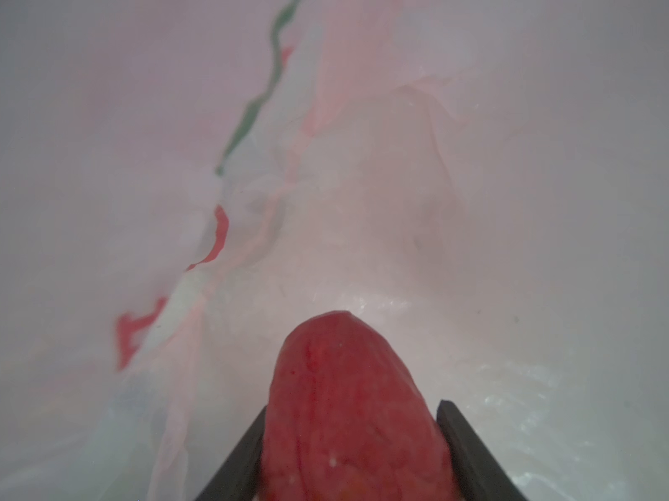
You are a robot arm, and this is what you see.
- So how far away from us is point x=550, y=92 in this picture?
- 137 mm
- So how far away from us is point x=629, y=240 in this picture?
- 125 mm
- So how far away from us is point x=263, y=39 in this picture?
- 212 mm
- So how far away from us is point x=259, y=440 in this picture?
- 72 mm
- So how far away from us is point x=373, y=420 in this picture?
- 68 mm
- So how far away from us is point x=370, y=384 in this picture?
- 72 mm
